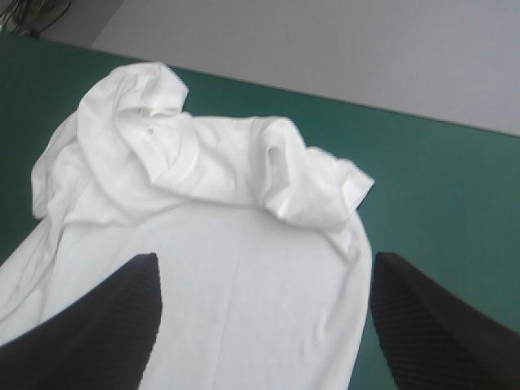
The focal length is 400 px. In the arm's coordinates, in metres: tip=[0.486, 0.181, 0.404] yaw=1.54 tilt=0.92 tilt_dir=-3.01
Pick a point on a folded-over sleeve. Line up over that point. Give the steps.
Folded-over sleeve: at (313, 183)
Where the gripper would land: (323, 375)
Offset right in the image ~ 0.003 m
Offset up in the image ~ 0.187 m
Image right, in the arm's axes = (cos(yaw), sin(yaw)) = (cos(1.54), sin(1.54)) = (0.031, 1.000)
Image up, in the arm's axes = (-sin(yaw), cos(yaw)) = (-1.000, 0.031)
Move = offset right * image right + offset up * image up = 0.003 * (0.031, 1.000) + 0.187 * (-1.000, 0.031) = (-0.187, 0.009) m
Goal = tip + move = (0.486, 0.181) + (-0.187, 0.009) = (0.299, 0.190) m
Distance to move = sqrt((-0.187)**2 + 0.009**2) = 0.187 m
Lined up before moving (within 0.02 m)? 0.187 >= 0.02, so no
